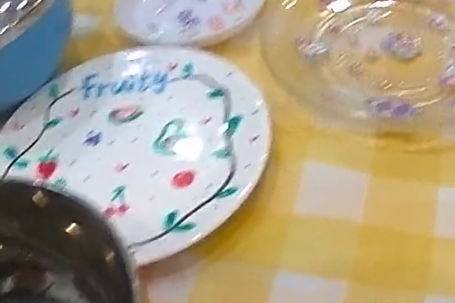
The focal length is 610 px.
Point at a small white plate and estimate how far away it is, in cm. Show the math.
Position in the image: (192, 1)
Edges: (114, 2), (265, 2)
Size in the image = 265 - 114 = 151 px
Real size ~ 10.0 cm
Distance from the camera = focal length * real size / size in the image = 610 * 10.0 / 151 = 40.4 cm
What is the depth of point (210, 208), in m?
0.278
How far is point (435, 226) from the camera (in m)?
0.254
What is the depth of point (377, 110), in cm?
29.8
